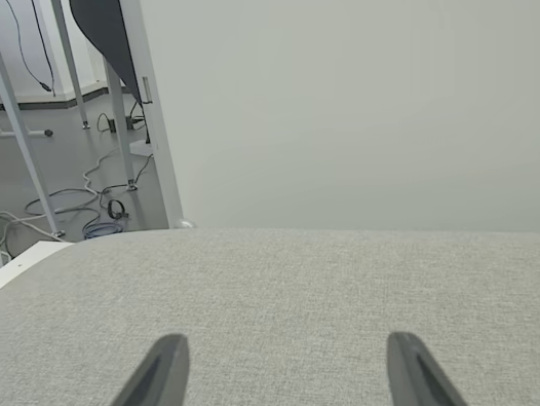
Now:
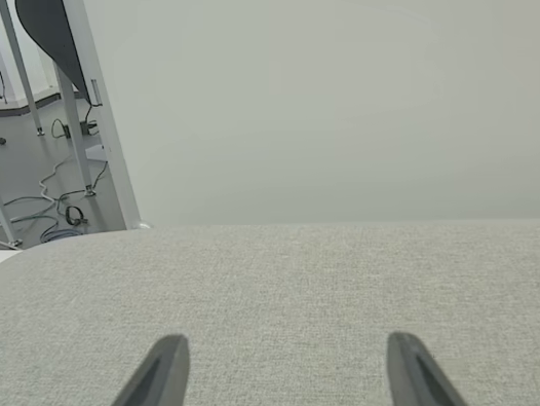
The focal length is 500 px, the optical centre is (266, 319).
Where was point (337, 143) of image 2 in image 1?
[387, 148]
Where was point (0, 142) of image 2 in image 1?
[47, 134]
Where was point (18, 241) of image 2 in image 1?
[61, 232]
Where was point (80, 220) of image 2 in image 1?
[121, 214]
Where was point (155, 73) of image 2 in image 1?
[206, 72]
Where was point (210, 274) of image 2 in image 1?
[258, 280]
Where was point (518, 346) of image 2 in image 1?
out of view
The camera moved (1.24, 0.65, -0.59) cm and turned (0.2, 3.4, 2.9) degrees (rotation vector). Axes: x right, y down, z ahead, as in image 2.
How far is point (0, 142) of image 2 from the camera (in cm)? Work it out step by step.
Same point in image 1: (47, 134)
Lens distortion: small
With the camera's turn undone = (47, 134) rotated by (-0.2, -3.4, -2.9) degrees = (2, 143)
Parallax in x = 2 - 0 = 2 px, too small to triangulate
Depth by eye ≈ 234.3 cm
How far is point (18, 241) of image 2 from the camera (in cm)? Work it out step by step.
Same point in image 1: (61, 232)
Lens distortion: small
With the camera's turn undone = (61, 232) rotated by (-0.2, -3.4, -2.9) degrees = (21, 243)
Parallax in x = 21 - 18 = 3 px, too small to triangulate
Depth by eye ≈ 139.8 cm
